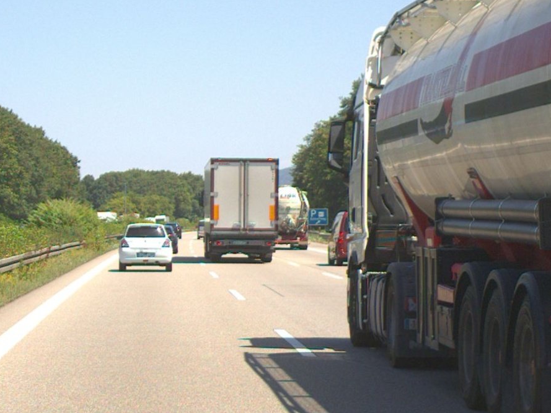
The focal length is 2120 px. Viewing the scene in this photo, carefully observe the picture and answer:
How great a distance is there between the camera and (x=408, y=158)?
22464 mm

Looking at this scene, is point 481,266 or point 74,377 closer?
point 481,266

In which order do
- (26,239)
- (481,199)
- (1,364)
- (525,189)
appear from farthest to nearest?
1. (26,239)
2. (1,364)
3. (481,199)
4. (525,189)

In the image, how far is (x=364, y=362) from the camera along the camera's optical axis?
2343 cm

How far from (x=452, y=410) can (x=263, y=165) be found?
62.6 meters

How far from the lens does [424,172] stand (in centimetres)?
2161

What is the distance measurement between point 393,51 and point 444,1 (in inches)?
136

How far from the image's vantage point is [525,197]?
1653 cm

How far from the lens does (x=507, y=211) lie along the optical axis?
53.4 ft

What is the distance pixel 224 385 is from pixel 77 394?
1.71 meters

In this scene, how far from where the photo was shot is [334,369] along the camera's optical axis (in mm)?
22199

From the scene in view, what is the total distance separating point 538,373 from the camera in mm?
15289

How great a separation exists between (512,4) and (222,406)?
4.26 metres

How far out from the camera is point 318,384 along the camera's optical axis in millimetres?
20181

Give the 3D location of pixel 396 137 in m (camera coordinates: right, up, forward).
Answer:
(1.38, 0.78, 24.29)

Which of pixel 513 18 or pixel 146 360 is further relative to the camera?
pixel 146 360

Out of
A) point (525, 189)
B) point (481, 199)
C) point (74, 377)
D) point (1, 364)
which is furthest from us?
point (1, 364)

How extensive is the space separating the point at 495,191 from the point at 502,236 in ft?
4.34

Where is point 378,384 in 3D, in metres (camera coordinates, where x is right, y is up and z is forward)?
(0.97, -1.69, 20.25)

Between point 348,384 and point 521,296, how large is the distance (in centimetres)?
453

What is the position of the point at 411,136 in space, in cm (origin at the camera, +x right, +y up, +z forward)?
(142, 72, 2231)

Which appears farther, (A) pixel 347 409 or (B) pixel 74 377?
(B) pixel 74 377

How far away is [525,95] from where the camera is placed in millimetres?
15348
